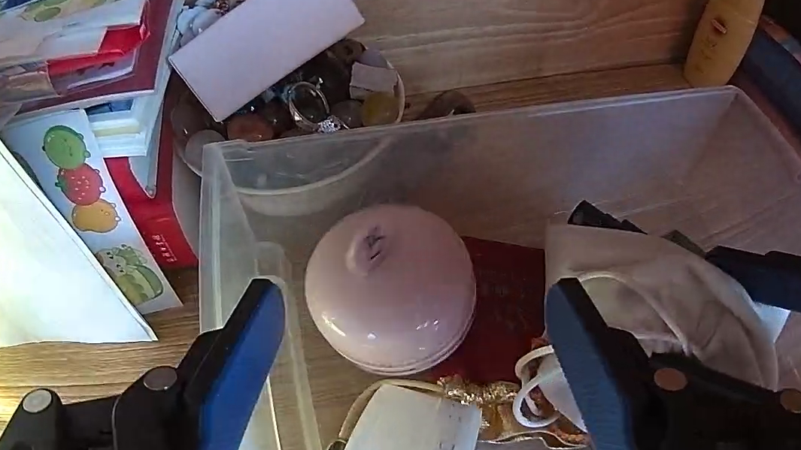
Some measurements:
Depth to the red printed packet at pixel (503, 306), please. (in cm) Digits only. 18.1
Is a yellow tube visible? yes
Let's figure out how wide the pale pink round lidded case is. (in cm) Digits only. 6.2
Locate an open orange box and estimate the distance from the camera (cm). not in this picture
